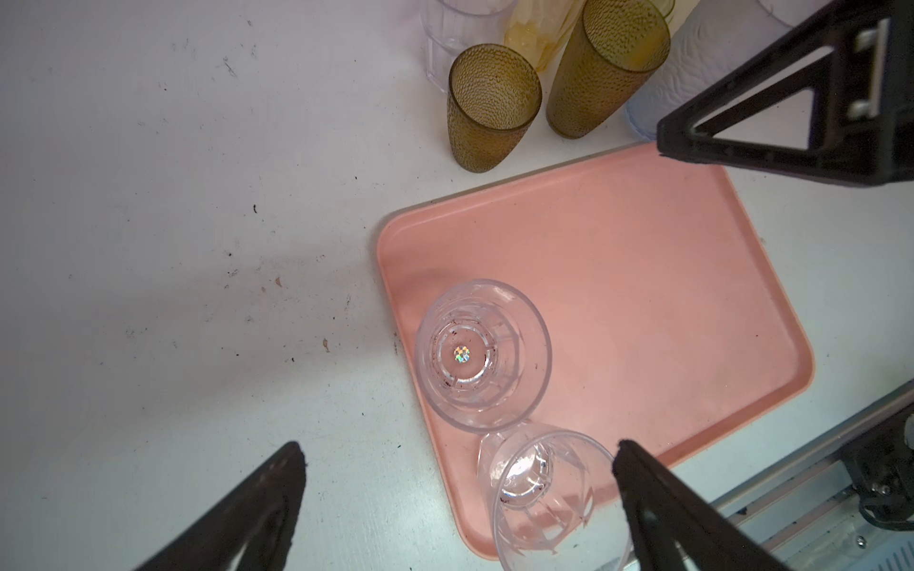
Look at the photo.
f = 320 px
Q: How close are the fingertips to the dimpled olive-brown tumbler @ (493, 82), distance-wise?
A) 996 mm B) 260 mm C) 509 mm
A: B
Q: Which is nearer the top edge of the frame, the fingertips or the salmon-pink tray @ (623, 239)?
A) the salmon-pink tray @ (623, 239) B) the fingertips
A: A
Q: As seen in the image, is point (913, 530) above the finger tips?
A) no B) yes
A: A
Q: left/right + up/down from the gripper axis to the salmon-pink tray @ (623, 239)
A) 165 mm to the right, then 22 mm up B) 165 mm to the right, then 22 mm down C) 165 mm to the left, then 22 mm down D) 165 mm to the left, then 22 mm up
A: B
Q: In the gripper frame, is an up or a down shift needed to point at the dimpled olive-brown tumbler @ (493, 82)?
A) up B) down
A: A
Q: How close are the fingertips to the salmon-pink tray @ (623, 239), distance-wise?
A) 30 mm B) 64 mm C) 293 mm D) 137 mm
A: C
